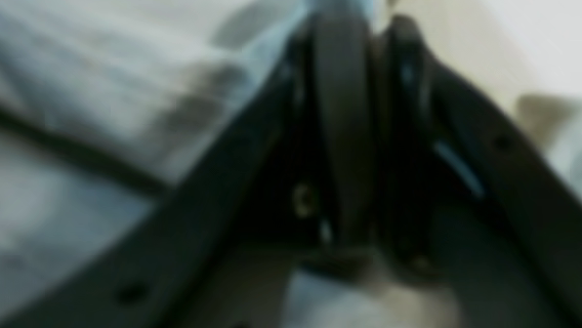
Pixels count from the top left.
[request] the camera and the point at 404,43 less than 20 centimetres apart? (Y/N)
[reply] Y
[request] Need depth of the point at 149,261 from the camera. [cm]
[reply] 6.7 centimetres
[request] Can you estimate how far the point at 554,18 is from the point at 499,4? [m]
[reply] 0.019 metres
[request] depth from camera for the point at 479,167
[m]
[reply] 0.075 metres
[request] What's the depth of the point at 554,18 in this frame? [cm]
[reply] 17.7 centimetres
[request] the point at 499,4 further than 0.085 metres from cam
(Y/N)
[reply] Y
